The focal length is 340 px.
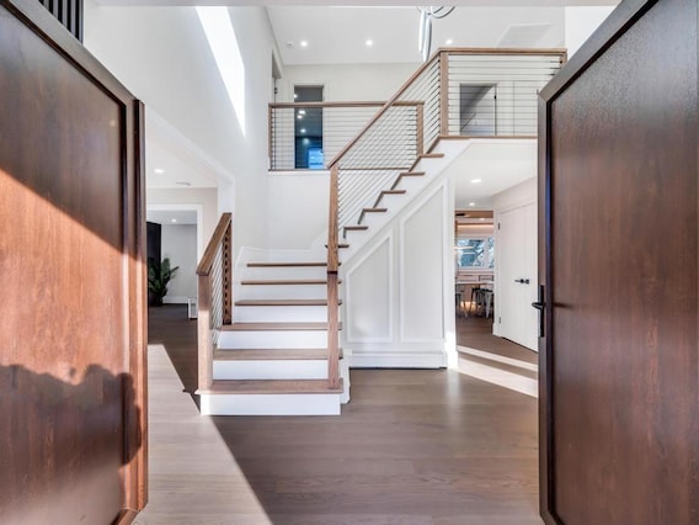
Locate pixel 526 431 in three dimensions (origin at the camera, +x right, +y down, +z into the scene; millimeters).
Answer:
(1192, 1149, 2403)

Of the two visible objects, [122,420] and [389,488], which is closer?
[122,420]

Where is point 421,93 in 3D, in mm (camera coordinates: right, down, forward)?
(1338, -3185, 6561)

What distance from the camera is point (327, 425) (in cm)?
242

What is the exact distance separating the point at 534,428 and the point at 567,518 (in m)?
1.14

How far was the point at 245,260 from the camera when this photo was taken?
3980mm

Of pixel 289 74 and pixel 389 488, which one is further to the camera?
pixel 289 74

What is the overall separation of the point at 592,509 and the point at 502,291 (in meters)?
4.48

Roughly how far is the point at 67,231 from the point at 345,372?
223cm

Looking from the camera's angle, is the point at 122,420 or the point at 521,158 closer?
the point at 122,420

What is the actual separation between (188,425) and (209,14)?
346 cm

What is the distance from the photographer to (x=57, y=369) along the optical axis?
3.58 feet

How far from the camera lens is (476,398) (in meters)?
2.96

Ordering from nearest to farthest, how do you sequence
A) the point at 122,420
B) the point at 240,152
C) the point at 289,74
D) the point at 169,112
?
the point at 122,420, the point at 169,112, the point at 240,152, the point at 289,74

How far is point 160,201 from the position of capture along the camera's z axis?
5.28m

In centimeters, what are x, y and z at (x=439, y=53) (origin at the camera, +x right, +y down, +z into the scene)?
(104, -241, 404)

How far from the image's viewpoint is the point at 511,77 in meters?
6.73

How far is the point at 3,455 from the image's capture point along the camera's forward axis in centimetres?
88

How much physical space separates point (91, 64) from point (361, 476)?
2.25 meters

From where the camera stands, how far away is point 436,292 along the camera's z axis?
3899 millimetres

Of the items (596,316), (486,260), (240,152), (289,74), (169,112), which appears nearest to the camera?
(596,316)

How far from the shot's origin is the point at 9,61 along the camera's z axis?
0.90 metres

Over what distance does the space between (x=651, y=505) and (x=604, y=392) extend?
0.30 m
